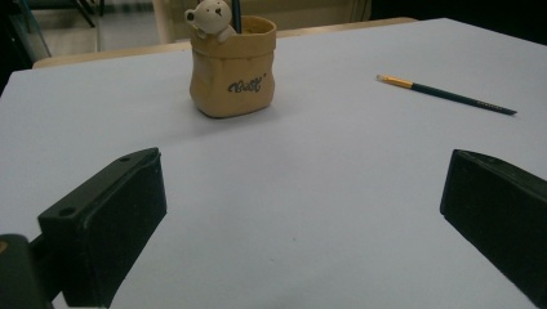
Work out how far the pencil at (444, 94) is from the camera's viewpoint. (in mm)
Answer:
324 millimetres.
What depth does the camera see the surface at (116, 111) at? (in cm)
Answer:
27.5 centimetres.
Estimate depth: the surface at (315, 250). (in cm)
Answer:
16.6 centimetres.
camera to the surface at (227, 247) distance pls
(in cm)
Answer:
16.5 centimetres.
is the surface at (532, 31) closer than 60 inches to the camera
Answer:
Yes.
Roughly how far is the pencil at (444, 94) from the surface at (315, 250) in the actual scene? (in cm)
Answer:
26.7 centimetres.
